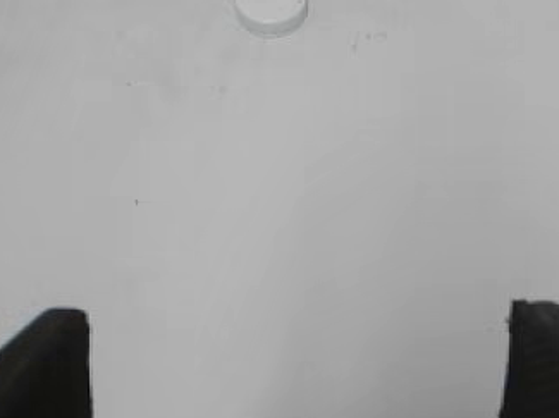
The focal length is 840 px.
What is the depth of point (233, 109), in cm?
43.2
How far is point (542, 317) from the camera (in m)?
0.111
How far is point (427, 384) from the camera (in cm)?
35.5
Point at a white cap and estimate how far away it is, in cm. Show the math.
Pixel: (272, 0)
Edges: (236, 5), (307, 5)
Size in pixels = 307 - 236 = 71 px
Physical size ~ 3.8 cm
Distance from the camera = focal length * physical size / size in pixels = 840 * 3.8 / 71 = 45.0 cm
